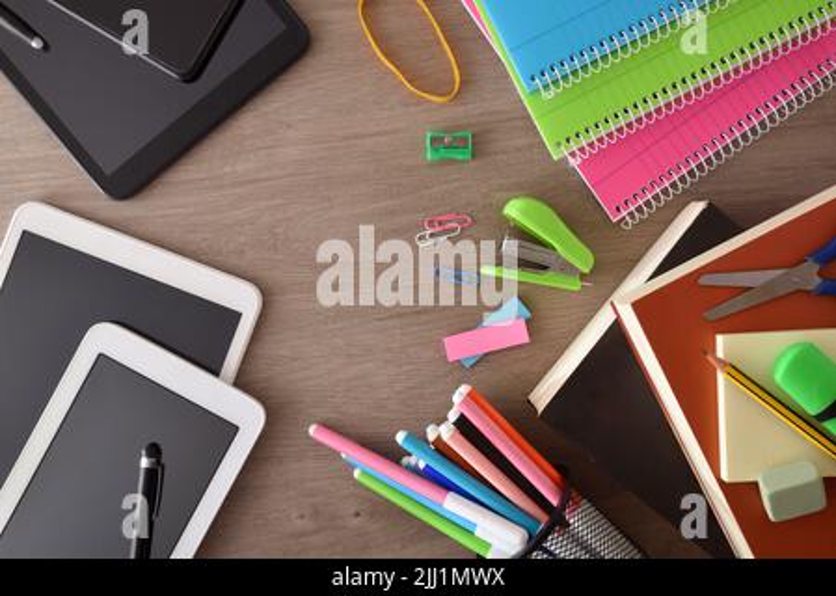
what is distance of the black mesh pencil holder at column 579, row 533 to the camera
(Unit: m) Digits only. 0.802
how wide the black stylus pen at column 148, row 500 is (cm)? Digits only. 1.1
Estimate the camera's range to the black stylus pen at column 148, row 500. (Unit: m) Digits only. 0.797
